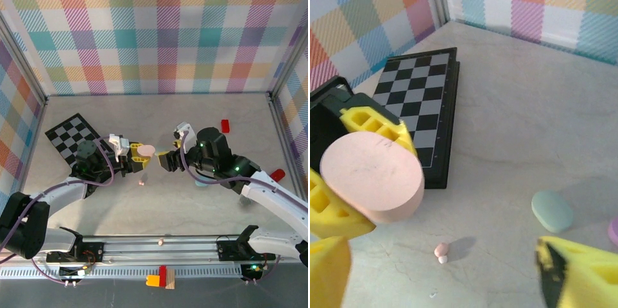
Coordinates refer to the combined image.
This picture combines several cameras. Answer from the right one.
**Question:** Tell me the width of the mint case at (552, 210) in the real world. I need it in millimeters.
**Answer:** It measures about 58 millimeters.

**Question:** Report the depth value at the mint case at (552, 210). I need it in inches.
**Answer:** Depth: 13.2 inches.

